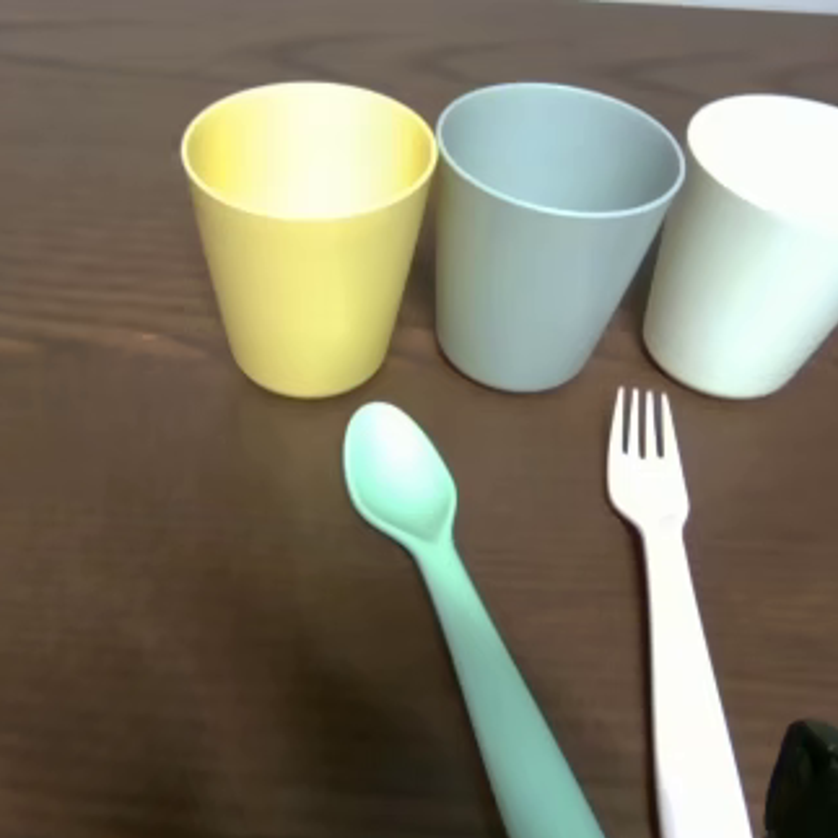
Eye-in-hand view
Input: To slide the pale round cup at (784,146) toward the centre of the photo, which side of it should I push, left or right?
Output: Right.
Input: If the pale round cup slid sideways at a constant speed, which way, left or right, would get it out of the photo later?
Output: Left.
